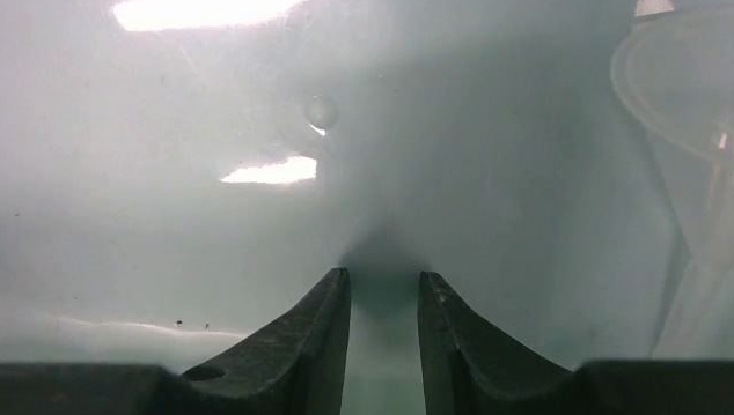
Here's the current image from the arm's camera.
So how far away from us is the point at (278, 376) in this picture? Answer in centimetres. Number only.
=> 6.8
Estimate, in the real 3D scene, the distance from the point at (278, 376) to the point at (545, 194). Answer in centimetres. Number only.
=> 9.6
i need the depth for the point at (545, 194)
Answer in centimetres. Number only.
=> 13.7
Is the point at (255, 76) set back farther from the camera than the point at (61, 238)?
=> No
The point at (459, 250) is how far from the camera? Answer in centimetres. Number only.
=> 14.7
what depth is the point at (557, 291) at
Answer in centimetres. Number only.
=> 15.1
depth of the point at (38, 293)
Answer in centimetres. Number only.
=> 16.5
